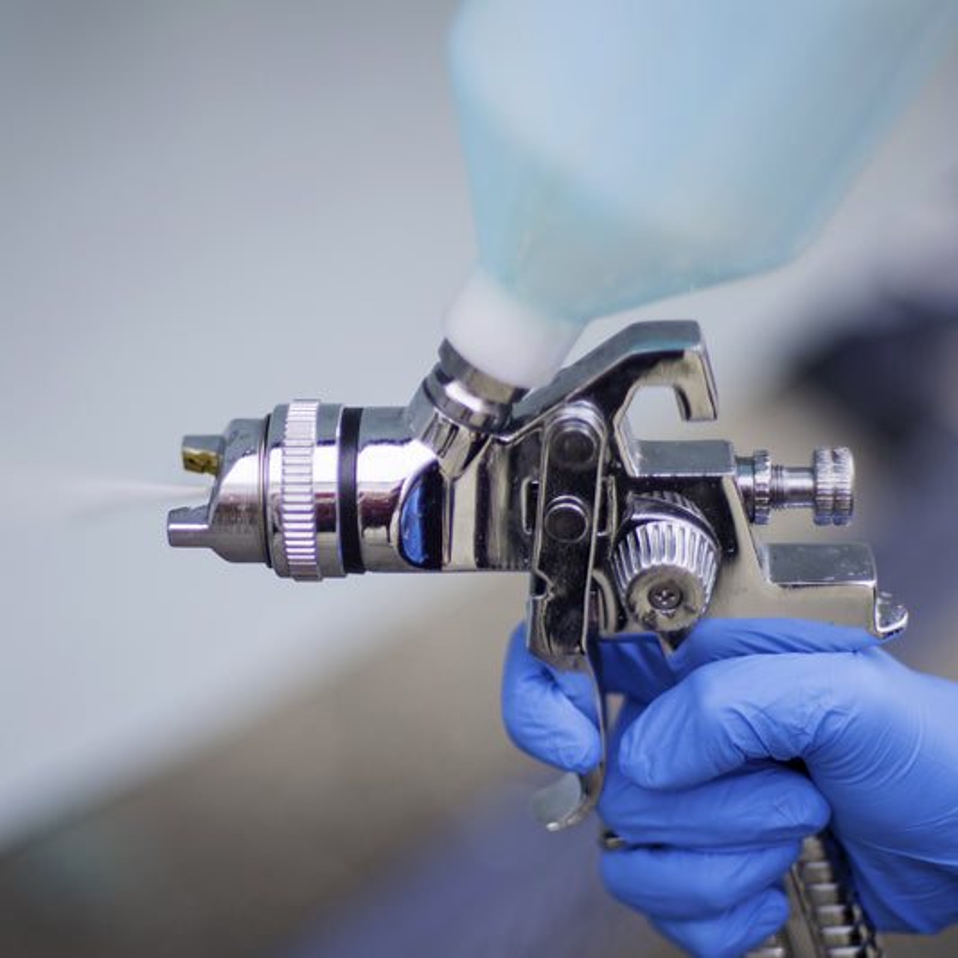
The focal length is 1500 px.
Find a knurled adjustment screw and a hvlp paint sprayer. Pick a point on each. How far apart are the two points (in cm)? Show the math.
Knurled adjustment screw: at (665, 572), depth ≈ 30.5 cm
Hvlp paint sprayer: at (558, 527), depth ≈ 30.4 cm
Difference in the image plane ≈ 2.4 cm
Depth difference = 30.5 - 30.4 = 0.1 cm
Total distance = sqrt(difference in the image plane^2 + depth difference^2) = sqrt(2.4^2 + 0.1^2) = 2.4 cm
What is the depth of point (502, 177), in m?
0.266
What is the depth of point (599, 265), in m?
0.269
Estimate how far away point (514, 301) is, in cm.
28.0
